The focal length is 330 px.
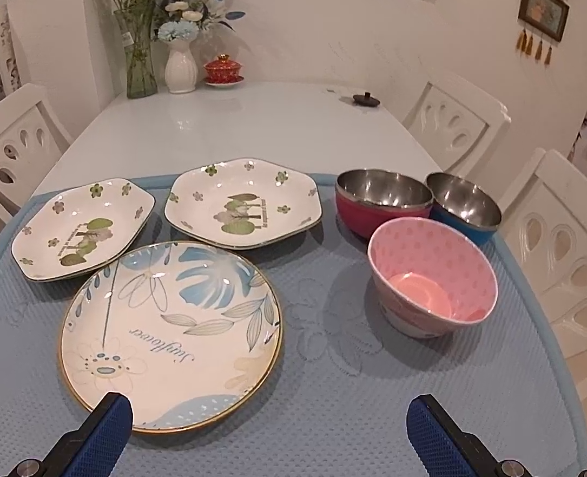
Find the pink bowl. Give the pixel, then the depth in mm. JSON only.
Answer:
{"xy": [433, 284], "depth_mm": 348}

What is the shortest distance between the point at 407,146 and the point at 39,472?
0.739 meters

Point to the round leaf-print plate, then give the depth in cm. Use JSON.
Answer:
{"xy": [171, 335], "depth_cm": 27.0}

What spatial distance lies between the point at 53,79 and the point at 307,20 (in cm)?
72.1

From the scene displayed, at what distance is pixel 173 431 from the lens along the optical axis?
184 millimetres

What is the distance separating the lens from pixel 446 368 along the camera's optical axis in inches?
10.85

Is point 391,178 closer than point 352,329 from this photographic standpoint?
No

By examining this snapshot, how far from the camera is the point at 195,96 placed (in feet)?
2.659

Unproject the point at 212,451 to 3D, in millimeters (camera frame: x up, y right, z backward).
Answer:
(-155, -59, -203)

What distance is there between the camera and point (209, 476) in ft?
0.616

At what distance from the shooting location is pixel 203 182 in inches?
17.02

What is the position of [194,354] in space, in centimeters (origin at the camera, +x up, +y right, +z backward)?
(-9.7, -8.4, -25.9)

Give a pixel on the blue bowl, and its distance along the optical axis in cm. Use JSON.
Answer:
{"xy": [466, 206], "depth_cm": 42.4}

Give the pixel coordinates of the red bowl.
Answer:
(382,203)

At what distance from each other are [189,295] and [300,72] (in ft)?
2.868

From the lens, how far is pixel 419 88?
3.225ft

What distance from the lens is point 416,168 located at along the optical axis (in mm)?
595

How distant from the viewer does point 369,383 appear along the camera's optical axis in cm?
26.0

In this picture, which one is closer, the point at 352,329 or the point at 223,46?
the point at 352,329

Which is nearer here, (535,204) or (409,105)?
(535,204)

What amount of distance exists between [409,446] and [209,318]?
0.210 metres

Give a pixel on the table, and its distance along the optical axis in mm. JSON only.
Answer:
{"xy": [236, 119], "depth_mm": 683}

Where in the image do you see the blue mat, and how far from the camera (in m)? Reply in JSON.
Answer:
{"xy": [317, 460], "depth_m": 0.207}
